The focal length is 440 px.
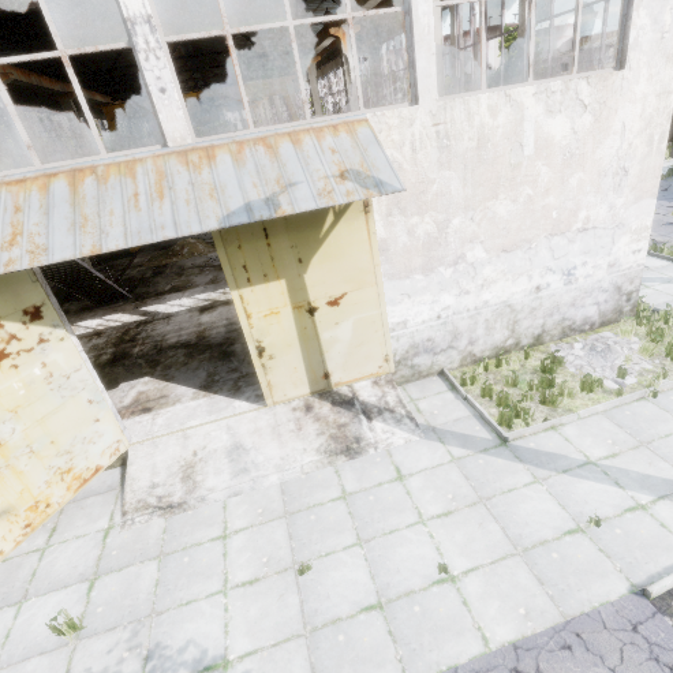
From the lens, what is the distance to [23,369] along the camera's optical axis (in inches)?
283

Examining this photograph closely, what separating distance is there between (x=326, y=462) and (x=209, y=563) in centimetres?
253

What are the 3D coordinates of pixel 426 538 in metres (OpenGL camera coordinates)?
(1.33, -2.97, -6.09)

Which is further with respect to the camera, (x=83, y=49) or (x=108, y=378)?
(x=108, y=378)

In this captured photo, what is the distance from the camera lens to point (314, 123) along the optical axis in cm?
740

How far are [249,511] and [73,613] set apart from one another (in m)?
2.70

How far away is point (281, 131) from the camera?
729 centimetres

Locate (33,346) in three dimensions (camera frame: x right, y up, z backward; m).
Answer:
(-4.76, -0.19, -7.32)

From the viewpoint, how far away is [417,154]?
794 cm

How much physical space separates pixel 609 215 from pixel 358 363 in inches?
248

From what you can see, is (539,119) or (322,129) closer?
(322,129)

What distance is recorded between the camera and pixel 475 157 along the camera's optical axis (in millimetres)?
8173

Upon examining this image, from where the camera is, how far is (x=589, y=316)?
1022 centimetres

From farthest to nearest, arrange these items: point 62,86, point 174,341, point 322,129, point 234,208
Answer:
point 62,86 → point 174,341 → point 322,129 → point 234,208

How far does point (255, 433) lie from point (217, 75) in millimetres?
31072

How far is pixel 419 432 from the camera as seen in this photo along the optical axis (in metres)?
8.19

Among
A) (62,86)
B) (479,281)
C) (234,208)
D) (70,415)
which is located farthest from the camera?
(62,86)

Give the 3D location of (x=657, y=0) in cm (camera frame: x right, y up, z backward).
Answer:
(567, 587, -779)

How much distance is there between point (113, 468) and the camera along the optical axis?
9.05 meters

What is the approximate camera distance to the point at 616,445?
6946 mm

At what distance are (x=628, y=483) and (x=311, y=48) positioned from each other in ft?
78.5

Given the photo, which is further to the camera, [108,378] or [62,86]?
[62,86]

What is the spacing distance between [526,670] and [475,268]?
22.9 ft
